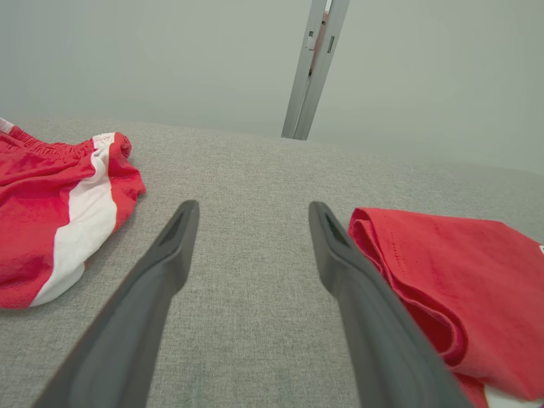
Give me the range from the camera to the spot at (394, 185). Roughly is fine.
371 mm
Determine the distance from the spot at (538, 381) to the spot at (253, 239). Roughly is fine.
200 mm
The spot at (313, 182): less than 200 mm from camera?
no
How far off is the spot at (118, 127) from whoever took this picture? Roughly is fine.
376 mm
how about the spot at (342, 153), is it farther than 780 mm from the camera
no
